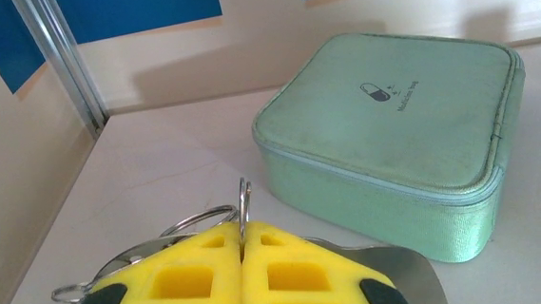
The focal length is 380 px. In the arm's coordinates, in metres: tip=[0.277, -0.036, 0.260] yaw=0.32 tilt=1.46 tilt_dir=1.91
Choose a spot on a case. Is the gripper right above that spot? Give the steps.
Case: at (389, 123)
Where the gripper would land: below the picture
Gap right in the picture: about 0.116 m
Gap up in the picture: about 0.235 m
Picture right, in the arm's axes = (cos(yaw), sin(yaw)) = (cos(0.32), sin(0.32)) = (0.949, 0.315)
Picture up, in the arm's axes = (-sin(yaw), cos(yaw)) = (-0.315, 0.949)
Move = gap right * picture right + gap up * picture up = 0.116 * (0.949, 0.315) + 0.235 * (-0.315, 0.949) = (0.036, 0.260) m
New position = tip + move = (0.277, -0.036) + (0.036, 0.260) = (0.313, 0.224) m
Distance to move = sqrt(0.036^2 + 0.260^2) = 0.262 m
Lined up (within 0.02 m)? 0.262 >= 0.02, so no
